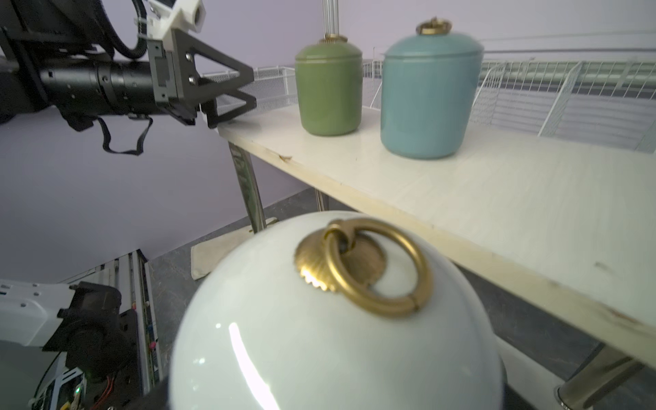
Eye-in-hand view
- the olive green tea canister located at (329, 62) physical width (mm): 71
